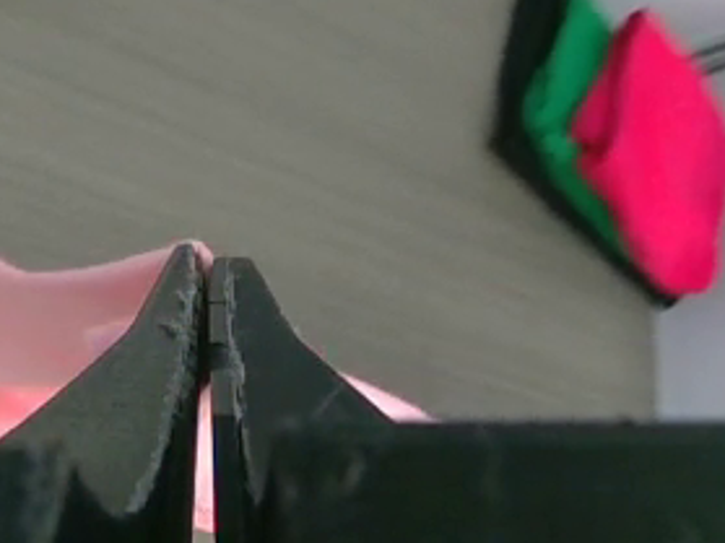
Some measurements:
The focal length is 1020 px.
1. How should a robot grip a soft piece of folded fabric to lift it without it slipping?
It should pinch a raised fold or edge firmly between its jaws and lift slowly.
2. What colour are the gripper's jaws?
The gripper's jaws are dark grey to black.
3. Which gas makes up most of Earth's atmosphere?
Nitrogen makes up most of Earth's atmosphere.
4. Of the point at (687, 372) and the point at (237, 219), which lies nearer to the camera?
the point at (237, 219)
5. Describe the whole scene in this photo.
A dark two-jaw gripper is in the foreground, with light pink fabric at its jaws, above a plain grey-brown surface. In the upper right, folded pieces of cloth in black, green and bright pinkish red lie stacked together. The picture is fairly blurry.
